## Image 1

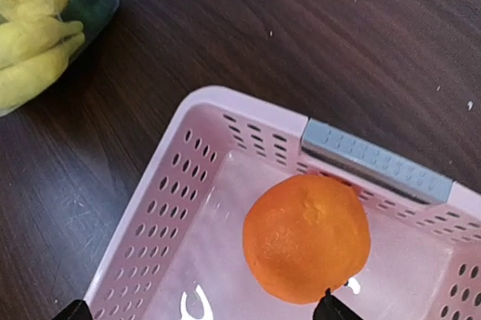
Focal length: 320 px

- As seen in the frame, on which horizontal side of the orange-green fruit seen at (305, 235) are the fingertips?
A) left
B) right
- A) left
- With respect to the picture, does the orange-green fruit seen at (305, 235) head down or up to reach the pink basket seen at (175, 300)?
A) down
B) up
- A) down
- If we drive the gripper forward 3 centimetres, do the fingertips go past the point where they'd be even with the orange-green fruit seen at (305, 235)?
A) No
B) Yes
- A) No
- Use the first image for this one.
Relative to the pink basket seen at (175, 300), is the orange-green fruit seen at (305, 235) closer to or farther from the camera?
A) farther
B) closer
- B) closer
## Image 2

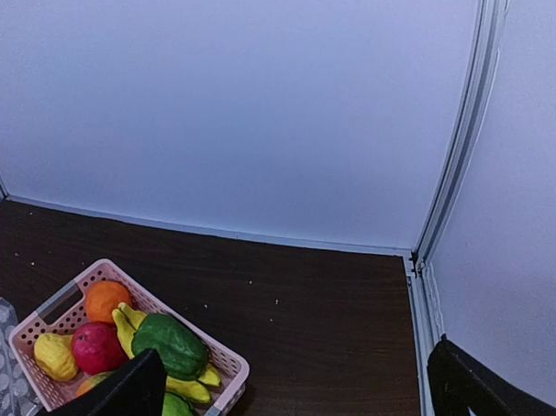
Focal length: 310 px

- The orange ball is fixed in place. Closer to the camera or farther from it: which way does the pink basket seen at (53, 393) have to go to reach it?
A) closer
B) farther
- B) farther
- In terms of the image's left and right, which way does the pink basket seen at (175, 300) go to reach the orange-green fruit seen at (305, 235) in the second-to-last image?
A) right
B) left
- A) right
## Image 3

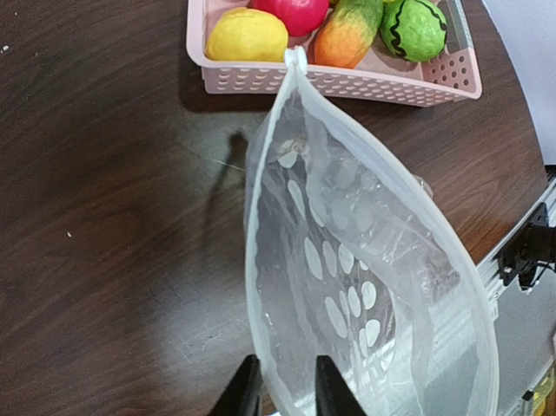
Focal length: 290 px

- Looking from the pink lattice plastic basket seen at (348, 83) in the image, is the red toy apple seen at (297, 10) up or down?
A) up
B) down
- A) up
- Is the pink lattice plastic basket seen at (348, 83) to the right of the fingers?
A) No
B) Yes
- B) Yes
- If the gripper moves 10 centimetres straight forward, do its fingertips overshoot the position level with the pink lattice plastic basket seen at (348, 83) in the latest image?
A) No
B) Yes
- A) No
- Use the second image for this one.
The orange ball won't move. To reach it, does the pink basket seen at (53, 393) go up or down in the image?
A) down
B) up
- B) up
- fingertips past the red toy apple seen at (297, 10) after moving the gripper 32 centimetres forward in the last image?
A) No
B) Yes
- B) Yes
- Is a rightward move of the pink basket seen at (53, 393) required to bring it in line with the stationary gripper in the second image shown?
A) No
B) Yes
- B) Yes
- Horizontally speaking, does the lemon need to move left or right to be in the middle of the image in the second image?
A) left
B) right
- B) right
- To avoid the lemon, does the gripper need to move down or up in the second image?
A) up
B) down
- A) up
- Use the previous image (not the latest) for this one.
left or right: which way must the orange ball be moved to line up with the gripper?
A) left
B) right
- B) right
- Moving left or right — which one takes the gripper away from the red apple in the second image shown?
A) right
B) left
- A) right
